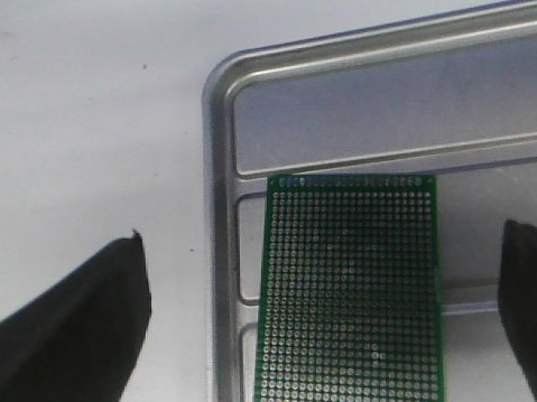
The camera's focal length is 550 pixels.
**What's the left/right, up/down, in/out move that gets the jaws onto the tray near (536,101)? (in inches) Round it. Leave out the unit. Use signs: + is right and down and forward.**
[3, 0, 3]

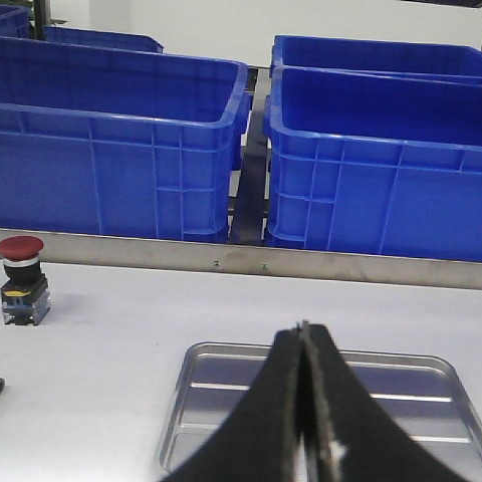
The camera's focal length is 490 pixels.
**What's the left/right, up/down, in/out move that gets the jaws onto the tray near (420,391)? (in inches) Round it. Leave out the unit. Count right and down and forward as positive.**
[4, 8, 10]

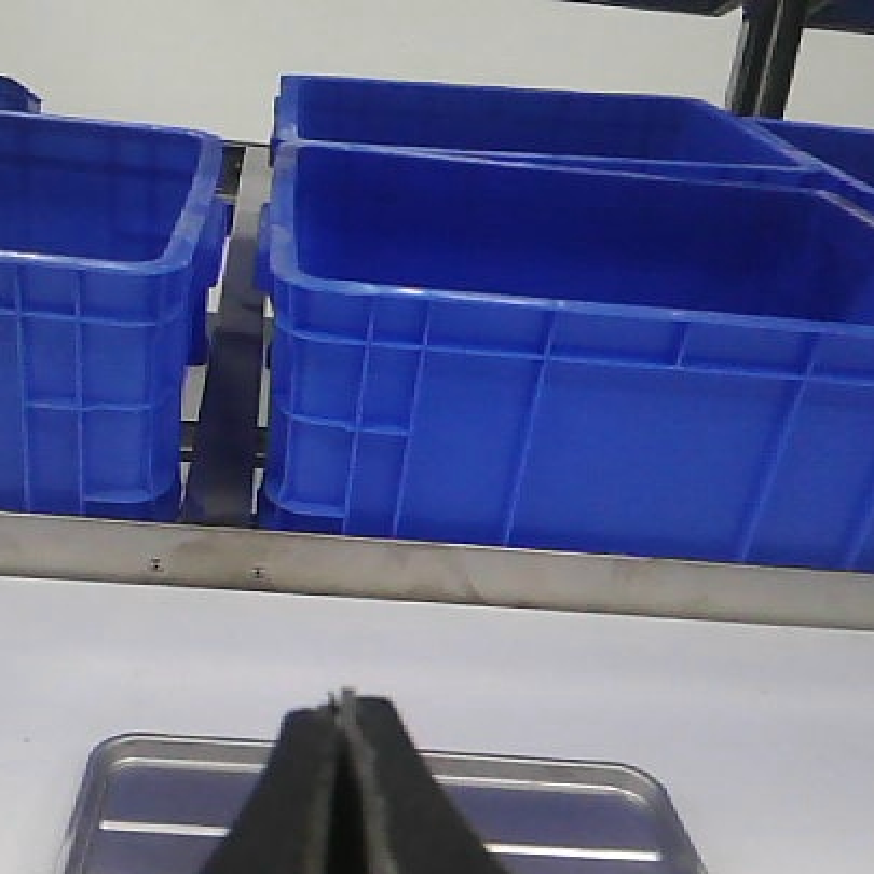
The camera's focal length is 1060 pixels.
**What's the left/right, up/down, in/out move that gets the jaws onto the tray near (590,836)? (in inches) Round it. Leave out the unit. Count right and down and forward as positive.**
[4, 8, 10]

